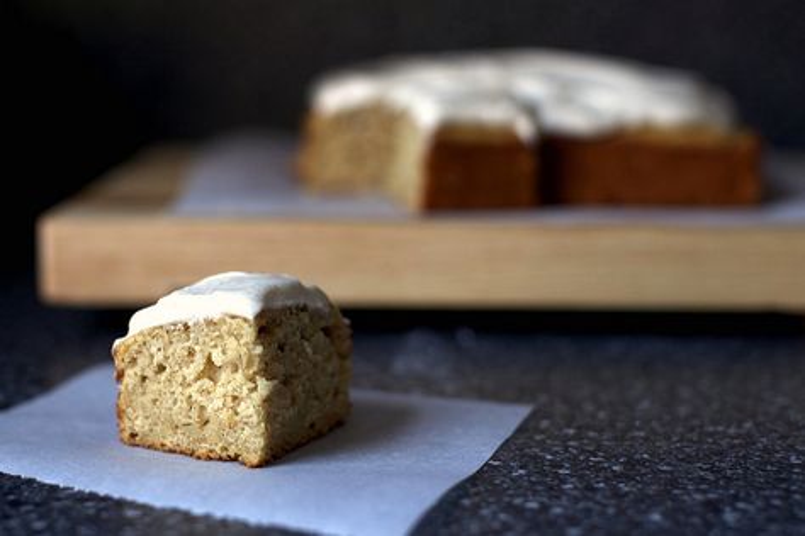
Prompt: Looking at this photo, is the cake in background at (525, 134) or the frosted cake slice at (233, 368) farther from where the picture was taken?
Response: The cake in background

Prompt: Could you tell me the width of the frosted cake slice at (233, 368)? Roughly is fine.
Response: 63mm

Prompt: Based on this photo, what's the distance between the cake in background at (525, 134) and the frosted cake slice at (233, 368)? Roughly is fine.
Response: 233mm

